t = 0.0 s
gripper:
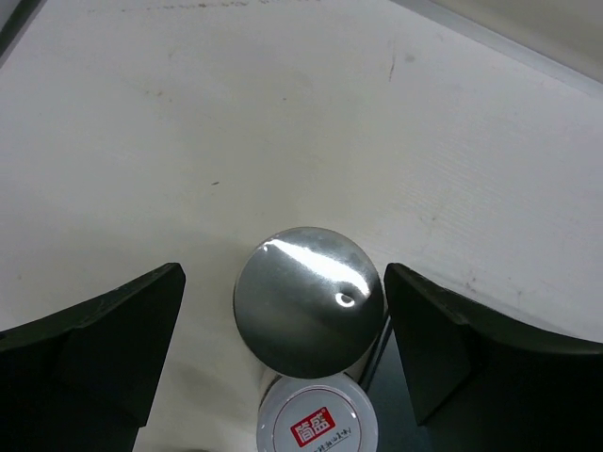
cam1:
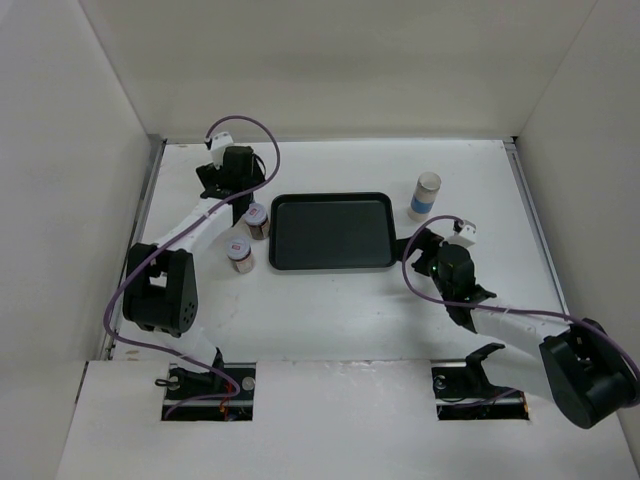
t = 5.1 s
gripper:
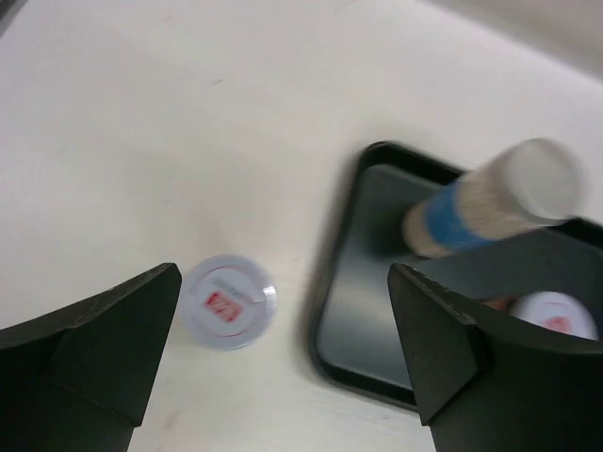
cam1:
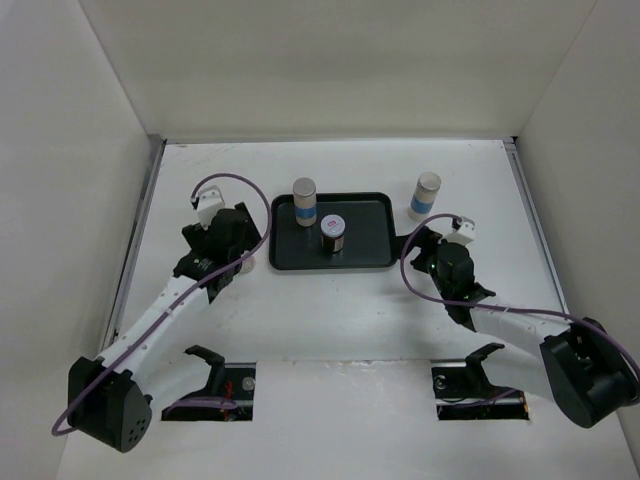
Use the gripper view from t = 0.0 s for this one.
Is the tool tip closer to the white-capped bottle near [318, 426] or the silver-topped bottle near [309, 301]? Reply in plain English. Of the two candidates, the white-capped bottle near [318, 426] and the silver-topped bottle near [309, 301], the one nearest the TCP is the silver-topped bottle.
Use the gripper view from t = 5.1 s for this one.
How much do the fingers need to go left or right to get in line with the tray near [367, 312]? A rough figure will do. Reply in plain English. Relative to the jaws, the side-to-side position of the tray near [367, 312] is 74 mm right.
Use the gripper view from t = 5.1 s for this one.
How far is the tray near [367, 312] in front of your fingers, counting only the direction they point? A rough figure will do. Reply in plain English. In the gripper's forward direction, the gap from the tips to the tray near [367, 312] measures 79 mm.
